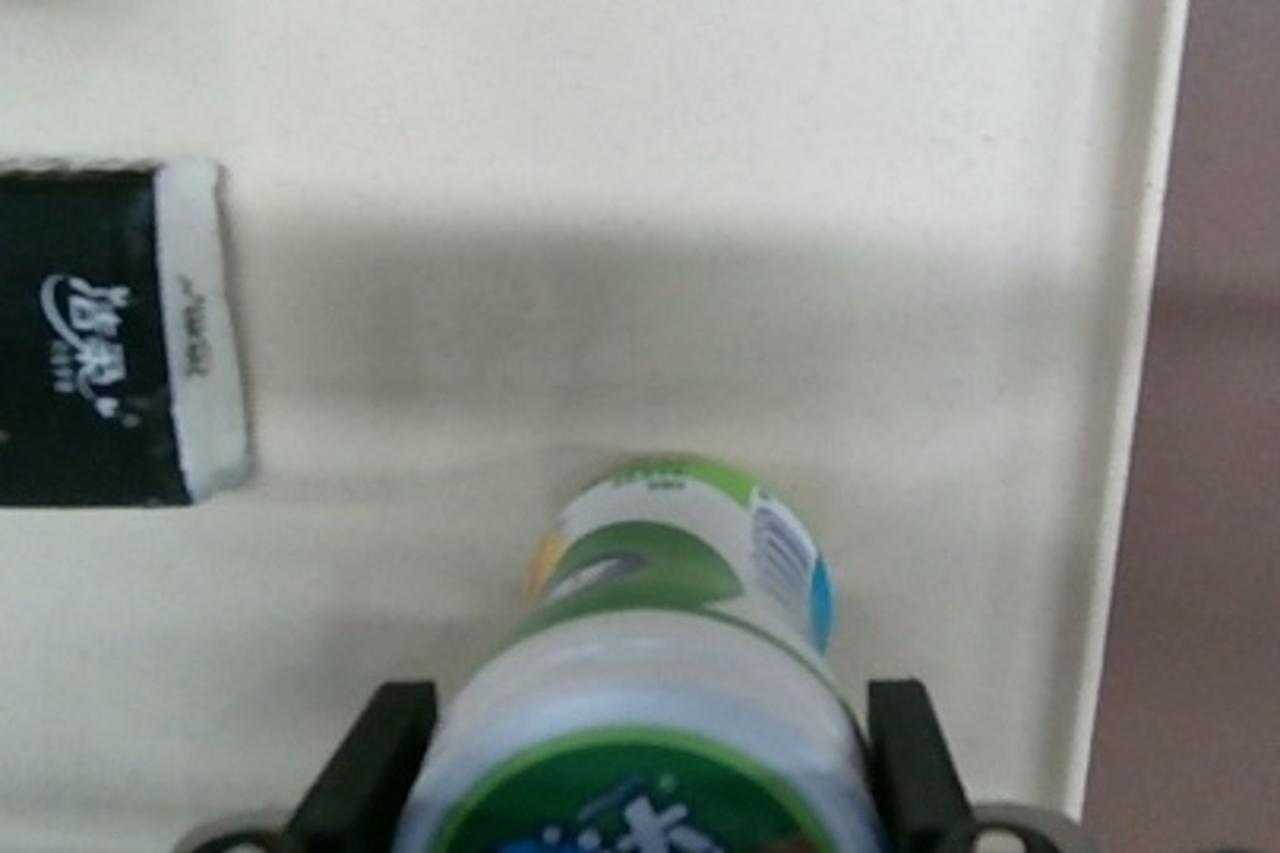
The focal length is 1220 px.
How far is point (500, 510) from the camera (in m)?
0.22
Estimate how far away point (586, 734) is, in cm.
12.6
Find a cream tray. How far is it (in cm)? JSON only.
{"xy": [756, 23], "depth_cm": 20.0}
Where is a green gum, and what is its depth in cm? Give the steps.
Location: (636, 816)
Endpoints: (421, 761), (864, 761)
Size in the image = 864 - 421 = 443 px
True size ~ 4.7 cm
Depth = focal length * true size / size in the image = 1220 * 4.7 / 443 = 12.9 cm
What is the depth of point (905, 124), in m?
0.20
